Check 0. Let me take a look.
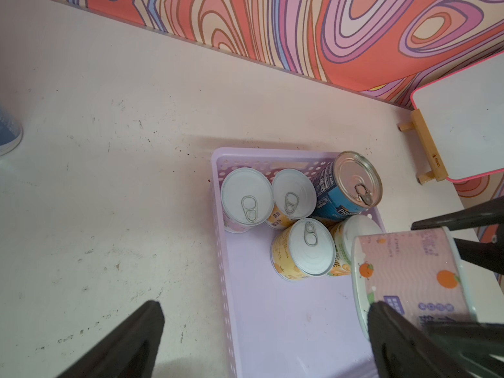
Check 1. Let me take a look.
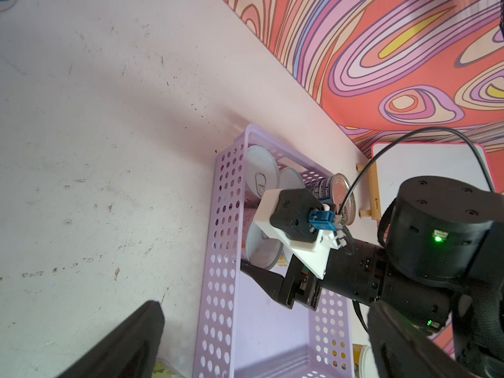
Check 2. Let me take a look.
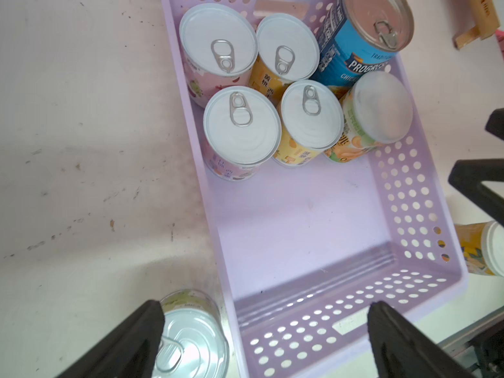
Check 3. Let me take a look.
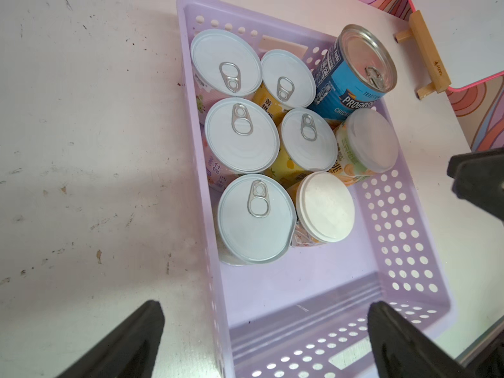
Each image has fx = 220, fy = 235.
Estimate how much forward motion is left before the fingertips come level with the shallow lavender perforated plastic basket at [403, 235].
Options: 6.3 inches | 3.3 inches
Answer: 6.3 inches
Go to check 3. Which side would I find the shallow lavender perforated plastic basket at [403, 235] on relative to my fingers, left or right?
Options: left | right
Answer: right
